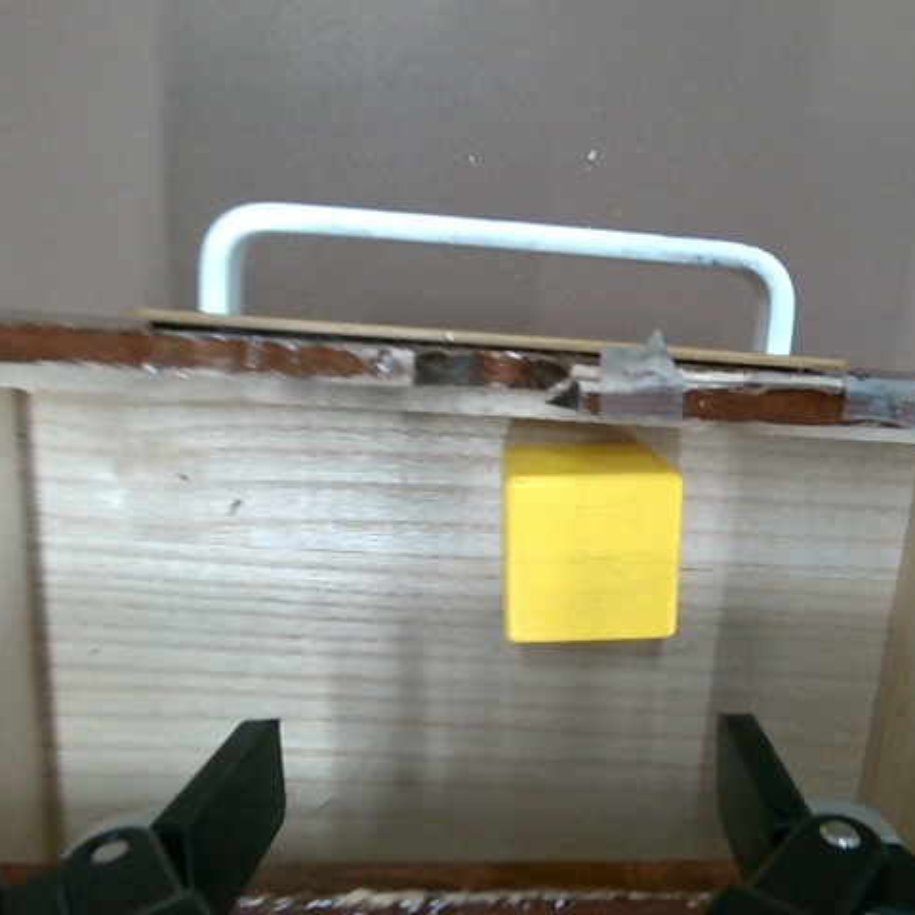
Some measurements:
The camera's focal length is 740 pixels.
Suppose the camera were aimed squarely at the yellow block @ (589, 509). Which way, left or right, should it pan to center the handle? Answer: left
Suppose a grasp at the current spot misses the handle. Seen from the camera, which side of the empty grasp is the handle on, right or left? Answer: left
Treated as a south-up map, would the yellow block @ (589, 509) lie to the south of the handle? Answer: no
